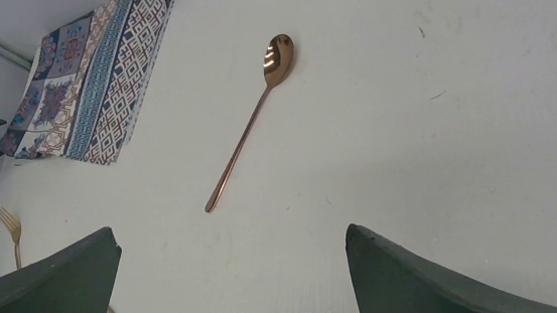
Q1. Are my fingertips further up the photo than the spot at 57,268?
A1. yes

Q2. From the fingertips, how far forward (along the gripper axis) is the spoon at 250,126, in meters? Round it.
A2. 0.25

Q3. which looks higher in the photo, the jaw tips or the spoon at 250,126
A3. the spoon at 250,126

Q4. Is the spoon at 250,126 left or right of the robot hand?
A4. right

